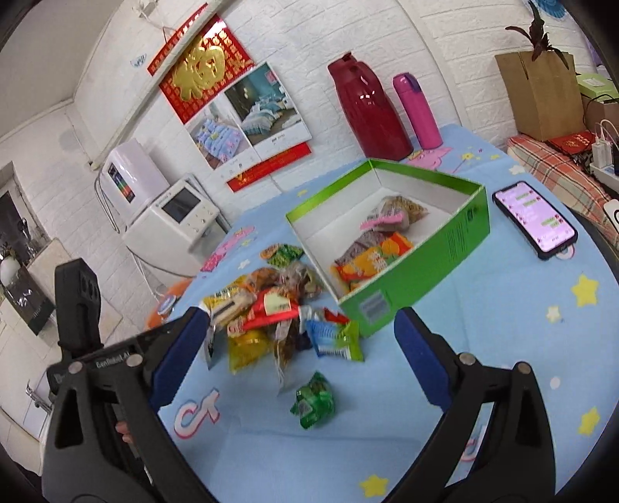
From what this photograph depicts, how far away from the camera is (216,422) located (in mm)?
234

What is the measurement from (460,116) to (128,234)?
1.35 meters

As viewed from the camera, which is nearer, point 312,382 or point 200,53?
point 312,382

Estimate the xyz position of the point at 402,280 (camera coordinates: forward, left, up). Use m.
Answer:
(0.212, -0.100, -0.036)

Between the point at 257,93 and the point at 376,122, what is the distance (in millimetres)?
374

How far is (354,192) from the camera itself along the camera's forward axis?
1.528 feet

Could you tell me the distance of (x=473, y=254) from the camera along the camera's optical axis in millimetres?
227

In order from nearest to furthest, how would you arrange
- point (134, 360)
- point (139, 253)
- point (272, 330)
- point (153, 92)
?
point (134, 360) < point (272, 330) < point (153, 92) < point (139, 253)

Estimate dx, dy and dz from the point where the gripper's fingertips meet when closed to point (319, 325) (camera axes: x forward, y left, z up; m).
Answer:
(0.109, -0.021, -0.049)

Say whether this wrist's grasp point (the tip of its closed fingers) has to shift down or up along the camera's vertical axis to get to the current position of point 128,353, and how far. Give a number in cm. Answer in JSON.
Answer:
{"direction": "down", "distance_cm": 4.1}

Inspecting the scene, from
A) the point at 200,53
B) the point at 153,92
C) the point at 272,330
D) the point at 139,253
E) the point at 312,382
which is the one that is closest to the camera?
the point at 312,382

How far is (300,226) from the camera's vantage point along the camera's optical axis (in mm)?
468

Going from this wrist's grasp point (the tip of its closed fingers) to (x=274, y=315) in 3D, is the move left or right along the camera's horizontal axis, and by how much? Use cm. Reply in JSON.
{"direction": "left", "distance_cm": 3.1}

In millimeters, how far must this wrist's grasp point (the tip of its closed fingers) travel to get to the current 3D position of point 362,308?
107

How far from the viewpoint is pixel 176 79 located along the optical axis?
634 mm

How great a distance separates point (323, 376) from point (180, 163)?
962mm

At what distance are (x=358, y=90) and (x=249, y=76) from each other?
0.35 meters

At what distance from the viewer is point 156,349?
0.229 ft

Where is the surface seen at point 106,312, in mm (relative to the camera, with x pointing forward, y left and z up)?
(822, 910, -328)

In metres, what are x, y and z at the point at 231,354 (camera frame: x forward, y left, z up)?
(0.293, 0.093, -0.153)

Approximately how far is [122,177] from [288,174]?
655mm

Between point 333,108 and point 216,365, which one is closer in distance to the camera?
point 216,365

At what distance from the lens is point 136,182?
2.405 feet

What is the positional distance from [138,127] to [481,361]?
1257 millimetres

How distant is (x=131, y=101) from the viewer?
0.70 metres

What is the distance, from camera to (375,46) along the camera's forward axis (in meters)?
0.47
